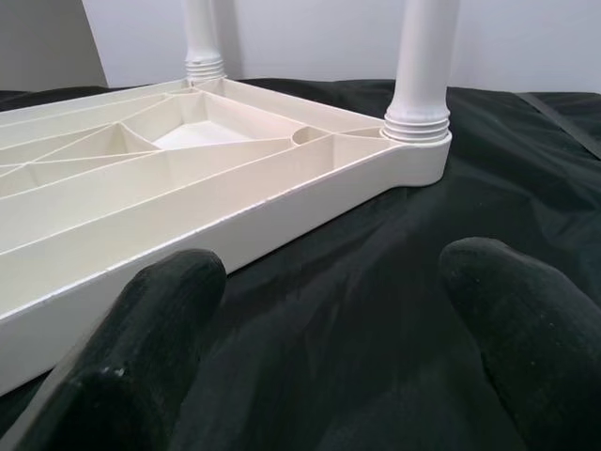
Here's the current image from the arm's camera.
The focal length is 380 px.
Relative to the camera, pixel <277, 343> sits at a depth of 16.9 cm.
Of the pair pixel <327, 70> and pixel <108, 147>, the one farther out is pixel <327, 70>.
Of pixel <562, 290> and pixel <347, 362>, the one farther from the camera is pixel <347, 362>.
